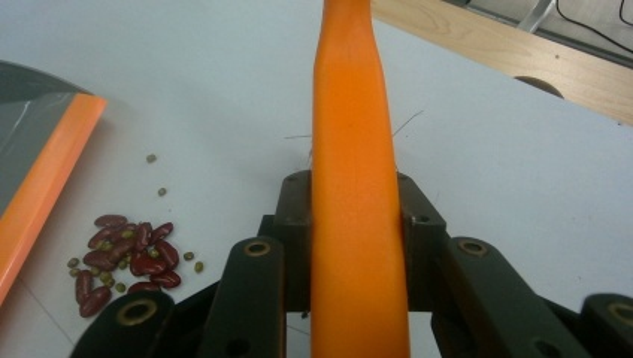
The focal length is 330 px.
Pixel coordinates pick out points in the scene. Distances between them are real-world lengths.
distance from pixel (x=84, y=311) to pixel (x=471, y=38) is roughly 351mm
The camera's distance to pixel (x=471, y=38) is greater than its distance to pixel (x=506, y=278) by 238mm.
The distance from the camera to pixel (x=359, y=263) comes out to 77mm.
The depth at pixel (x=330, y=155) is 91mm.
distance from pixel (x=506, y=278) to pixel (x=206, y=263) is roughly 142mm
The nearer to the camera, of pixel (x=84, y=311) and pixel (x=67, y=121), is pixel (x=84, y=311).
